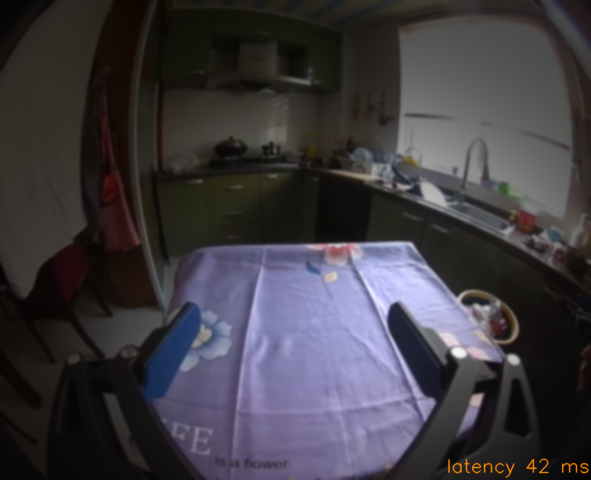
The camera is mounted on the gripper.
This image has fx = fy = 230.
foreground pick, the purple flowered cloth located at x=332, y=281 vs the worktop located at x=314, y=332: The worktop
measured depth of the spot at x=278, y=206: 2011 mm
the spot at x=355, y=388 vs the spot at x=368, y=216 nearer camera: The spot at x=355, y=388
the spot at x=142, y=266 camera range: 1147 mm
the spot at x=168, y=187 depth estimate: 1539 mm
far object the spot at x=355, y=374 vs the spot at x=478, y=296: The spot at x=478, y=296
